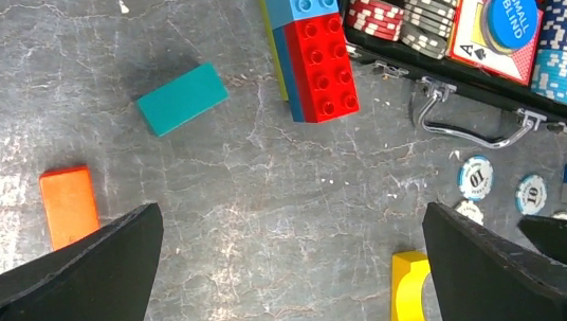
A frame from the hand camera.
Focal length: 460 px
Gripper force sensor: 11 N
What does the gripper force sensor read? The gripper force sensor reads 11 N.
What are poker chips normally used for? Betting in card games.
Please verify whether the lens is less than 8 in from the surface at (434, 35). (Y/N) N
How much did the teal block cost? Can't tell from the photo.
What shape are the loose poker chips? Round.
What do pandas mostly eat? Pandas mostly eat bamboo.
